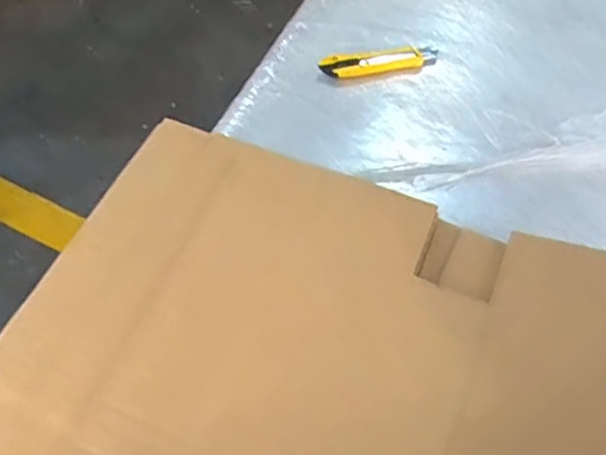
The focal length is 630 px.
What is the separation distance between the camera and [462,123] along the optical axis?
815 mm

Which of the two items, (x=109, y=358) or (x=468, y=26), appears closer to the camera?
(x=109, y=358)

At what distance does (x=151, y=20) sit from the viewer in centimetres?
201.3

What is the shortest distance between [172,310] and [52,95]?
1.531 meters

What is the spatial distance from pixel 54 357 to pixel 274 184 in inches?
9.64

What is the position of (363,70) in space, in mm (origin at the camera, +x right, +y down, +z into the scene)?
(82, -213, 861)

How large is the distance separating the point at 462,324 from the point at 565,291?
0.092m

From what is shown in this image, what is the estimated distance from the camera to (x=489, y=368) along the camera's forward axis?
1.697ft

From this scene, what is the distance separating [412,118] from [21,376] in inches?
21.37

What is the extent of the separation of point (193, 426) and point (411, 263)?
0.230 meters

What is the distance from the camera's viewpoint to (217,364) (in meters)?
0.522

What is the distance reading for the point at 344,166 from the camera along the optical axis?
0.793 m

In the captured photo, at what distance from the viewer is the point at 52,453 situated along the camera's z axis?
49.8cm

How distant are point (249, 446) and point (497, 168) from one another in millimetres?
465

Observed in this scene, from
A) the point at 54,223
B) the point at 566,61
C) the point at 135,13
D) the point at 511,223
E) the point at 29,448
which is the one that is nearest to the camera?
the point at 29,448

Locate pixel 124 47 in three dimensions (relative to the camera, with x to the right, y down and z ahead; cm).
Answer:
(-56.0, -56.3, 198.8)

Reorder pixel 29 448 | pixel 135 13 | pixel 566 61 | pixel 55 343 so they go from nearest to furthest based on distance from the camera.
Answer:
1. pixel 29 448
2. pixel 55 343
3. pixel 566 61
4. pixel 135 13

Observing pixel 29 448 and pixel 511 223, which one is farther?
pixel 511 223

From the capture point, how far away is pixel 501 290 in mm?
553

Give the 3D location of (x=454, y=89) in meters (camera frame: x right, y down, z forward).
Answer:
(0.199, -0.182, 0.838)

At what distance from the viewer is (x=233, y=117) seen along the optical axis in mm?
871

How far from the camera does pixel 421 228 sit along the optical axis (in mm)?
582

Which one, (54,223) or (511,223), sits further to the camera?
(54,223)
